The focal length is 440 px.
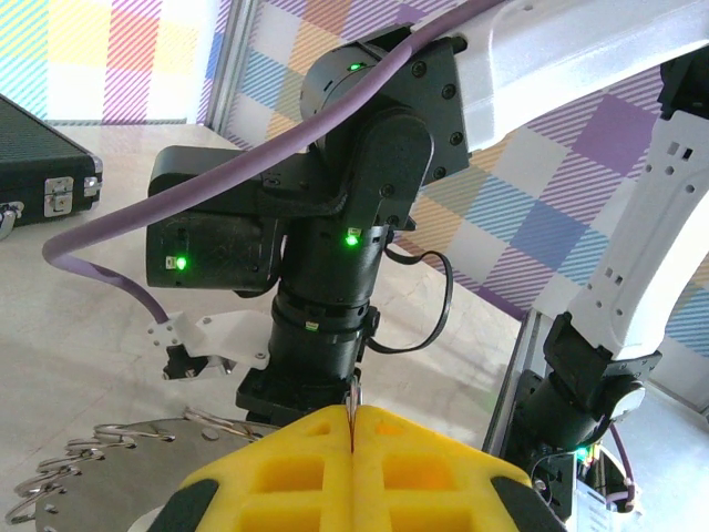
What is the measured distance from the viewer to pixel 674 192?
308 mm

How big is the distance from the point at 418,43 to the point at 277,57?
2.497 ft

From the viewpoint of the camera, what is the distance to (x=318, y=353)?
0.809ft

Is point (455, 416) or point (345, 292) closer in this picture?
point (345, 292)

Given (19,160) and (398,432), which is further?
(19,160)

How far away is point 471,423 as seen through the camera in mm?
446

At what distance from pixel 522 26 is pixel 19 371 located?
0.38 meters

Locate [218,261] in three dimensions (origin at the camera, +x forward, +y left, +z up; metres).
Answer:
(0.206, 0.061, 0.003)

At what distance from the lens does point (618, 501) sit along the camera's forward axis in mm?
432

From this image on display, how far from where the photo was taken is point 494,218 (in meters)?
0.74

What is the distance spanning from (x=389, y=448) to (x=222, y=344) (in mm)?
217

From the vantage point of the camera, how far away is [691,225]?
305 mm

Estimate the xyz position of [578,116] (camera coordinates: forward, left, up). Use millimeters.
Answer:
(647, -346, 226)

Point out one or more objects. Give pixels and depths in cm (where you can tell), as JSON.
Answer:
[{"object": "flat wreath", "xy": [105, 472]}, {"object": "black case", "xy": [33, 155], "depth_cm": 40.5}]

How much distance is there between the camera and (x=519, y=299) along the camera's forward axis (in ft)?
2.50

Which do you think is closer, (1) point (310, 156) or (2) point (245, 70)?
(1) point (310, 156)

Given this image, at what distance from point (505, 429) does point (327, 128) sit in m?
0.41

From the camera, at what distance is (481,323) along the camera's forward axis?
2.091ft
